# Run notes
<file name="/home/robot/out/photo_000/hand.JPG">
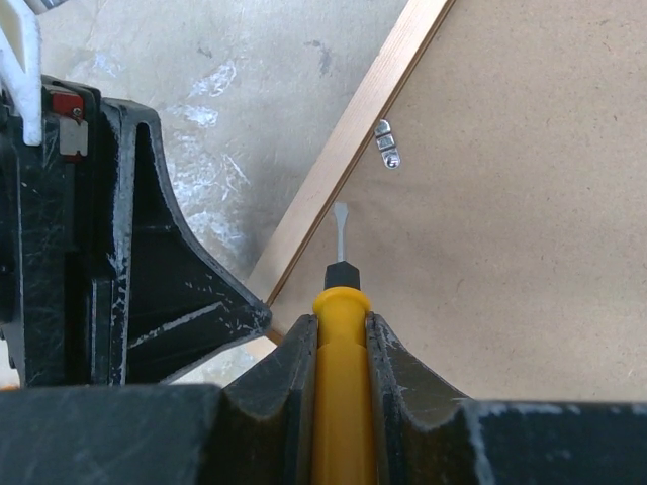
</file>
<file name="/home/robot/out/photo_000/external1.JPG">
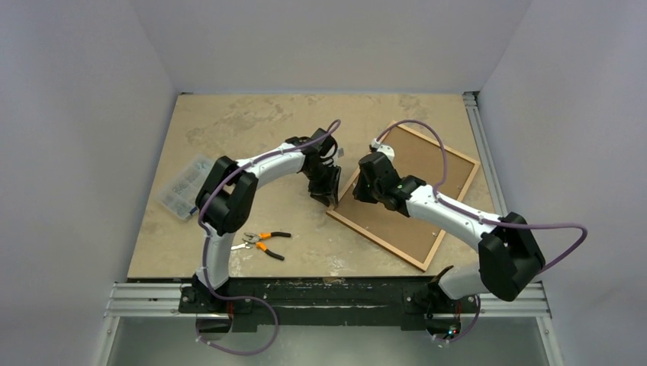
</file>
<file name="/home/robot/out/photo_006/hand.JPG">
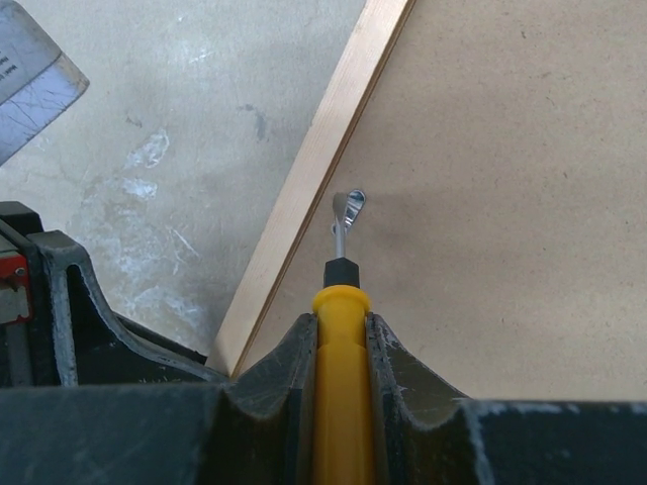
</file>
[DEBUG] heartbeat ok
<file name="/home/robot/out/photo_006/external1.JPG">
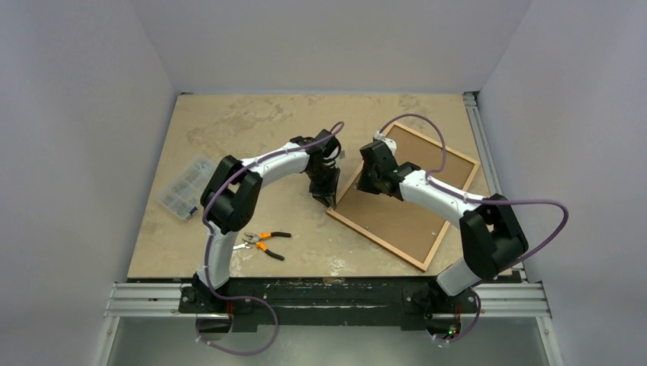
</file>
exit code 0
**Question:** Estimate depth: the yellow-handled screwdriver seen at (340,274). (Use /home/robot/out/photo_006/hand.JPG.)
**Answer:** 14.8 centimeters

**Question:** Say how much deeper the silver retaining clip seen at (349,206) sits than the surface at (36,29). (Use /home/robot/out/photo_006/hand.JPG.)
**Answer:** 8.4 centimeters

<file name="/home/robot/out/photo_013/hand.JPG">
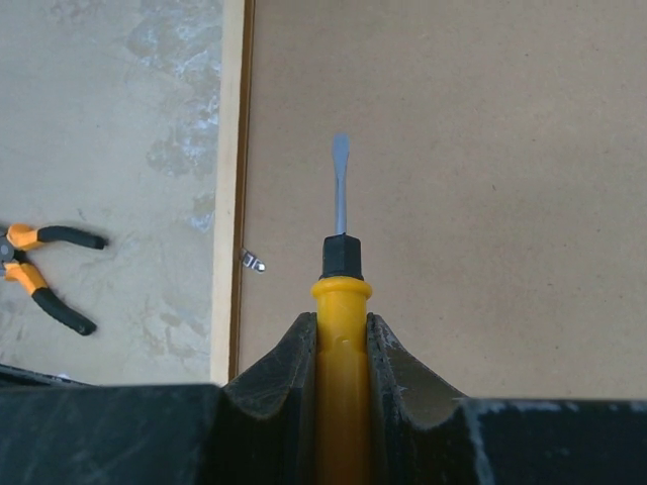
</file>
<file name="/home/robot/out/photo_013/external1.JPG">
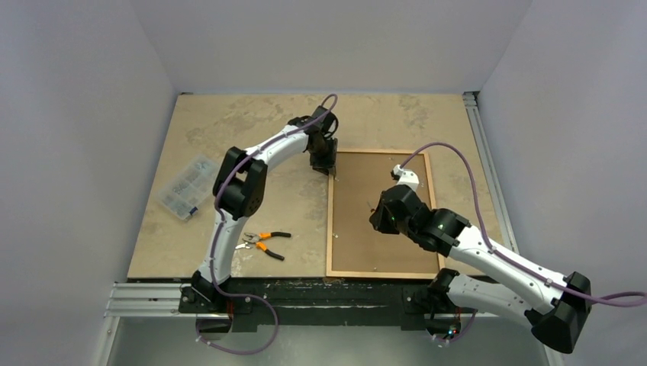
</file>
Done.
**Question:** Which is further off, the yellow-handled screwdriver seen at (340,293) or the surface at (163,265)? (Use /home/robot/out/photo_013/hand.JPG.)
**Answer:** the surface at (163,265)

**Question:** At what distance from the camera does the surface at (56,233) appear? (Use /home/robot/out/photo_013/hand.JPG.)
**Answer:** 34.9 centimeters

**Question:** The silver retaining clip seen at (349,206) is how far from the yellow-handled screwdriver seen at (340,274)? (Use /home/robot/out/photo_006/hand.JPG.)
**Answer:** 5.1 centimeters

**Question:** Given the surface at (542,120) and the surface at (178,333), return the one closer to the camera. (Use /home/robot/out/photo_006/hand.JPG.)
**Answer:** the surface at (542,120)

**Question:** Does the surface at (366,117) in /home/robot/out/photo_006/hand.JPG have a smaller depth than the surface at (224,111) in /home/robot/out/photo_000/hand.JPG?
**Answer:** yes

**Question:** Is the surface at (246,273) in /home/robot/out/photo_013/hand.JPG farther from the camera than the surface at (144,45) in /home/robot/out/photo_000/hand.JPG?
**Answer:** yes

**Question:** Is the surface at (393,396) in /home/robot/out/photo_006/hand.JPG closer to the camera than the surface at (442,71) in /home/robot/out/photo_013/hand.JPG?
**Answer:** yes

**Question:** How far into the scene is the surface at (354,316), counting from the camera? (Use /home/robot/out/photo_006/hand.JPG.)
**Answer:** 13.2 centimeters

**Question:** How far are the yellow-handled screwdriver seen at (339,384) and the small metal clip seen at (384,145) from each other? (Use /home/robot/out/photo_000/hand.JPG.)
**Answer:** 13.0 centimeters

